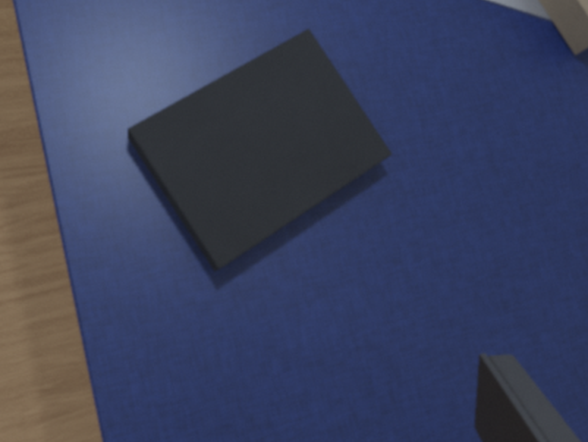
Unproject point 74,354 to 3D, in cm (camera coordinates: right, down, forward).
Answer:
(-43.7, 26.4, 122.0)

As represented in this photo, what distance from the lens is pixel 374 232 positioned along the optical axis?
1.436ft

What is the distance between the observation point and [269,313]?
0.410 meters

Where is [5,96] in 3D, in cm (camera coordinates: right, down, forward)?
(-60.2, -26.0, 125.9)

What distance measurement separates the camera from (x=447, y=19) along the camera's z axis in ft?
1.579

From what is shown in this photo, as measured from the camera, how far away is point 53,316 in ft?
4.005

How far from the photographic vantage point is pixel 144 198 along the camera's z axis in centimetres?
40.0

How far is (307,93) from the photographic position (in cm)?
41.6

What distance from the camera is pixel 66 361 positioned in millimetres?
1215

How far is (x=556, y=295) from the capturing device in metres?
0.468

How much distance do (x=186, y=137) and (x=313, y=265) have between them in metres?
0.121

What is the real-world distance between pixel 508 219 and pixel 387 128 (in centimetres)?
11.4

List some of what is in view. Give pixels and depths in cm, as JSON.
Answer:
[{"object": "box", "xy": [258, 147], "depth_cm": 40.1}]
